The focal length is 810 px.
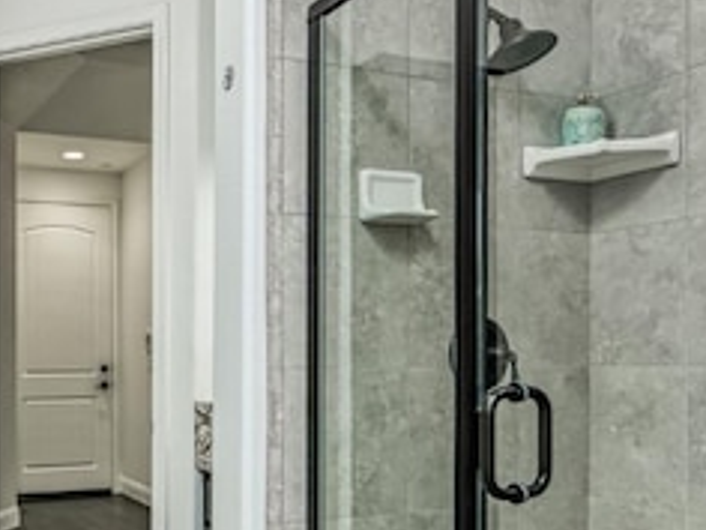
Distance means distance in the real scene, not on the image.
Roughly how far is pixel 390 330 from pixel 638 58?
0.88m

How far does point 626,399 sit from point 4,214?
3563 millimetres

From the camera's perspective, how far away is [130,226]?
20.6 ft

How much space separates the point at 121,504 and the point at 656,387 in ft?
14.8

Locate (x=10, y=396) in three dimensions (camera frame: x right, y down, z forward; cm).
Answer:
(-208, 78, 459)

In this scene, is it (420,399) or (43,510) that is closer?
(420,399)

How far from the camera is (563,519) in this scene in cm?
201

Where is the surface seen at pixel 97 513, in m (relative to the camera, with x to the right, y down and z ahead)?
(-1.76, 1.72, 5.27)

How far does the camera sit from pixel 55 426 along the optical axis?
5.94 metres

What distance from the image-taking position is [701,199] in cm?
203

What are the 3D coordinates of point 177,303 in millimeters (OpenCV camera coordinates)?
(-638, 137, 2889)

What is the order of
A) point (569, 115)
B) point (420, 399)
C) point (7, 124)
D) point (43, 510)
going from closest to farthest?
point (420, 399) < point (569, 115) < point (7, 124) < point (43, 510)

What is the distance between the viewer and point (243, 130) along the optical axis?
5.68ft

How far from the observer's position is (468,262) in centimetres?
157

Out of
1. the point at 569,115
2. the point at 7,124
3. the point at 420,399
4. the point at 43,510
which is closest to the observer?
the point at 420,399

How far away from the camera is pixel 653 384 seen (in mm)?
2066

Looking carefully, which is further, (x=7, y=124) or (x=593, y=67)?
(x=7, y=124)

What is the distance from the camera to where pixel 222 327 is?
1.76 metres

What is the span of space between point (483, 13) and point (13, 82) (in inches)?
123

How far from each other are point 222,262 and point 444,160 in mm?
485

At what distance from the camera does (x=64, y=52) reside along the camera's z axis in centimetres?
305

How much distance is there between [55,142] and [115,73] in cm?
165

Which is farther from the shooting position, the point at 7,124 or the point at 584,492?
the point at 7,124
